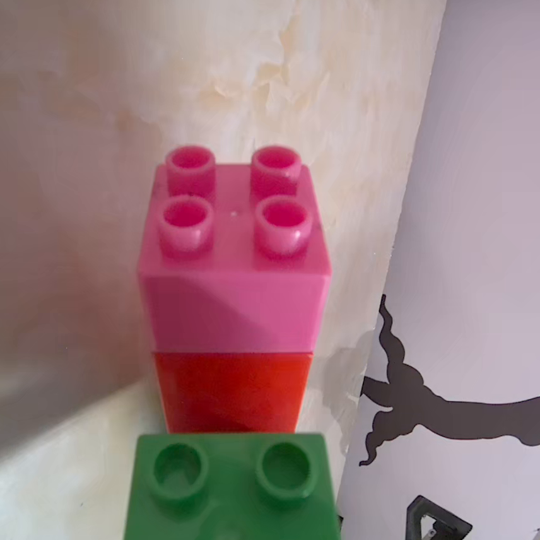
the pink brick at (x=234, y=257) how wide 31 mm.
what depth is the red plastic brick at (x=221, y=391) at 89 mm.
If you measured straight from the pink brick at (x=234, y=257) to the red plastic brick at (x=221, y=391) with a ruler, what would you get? 30 mm.
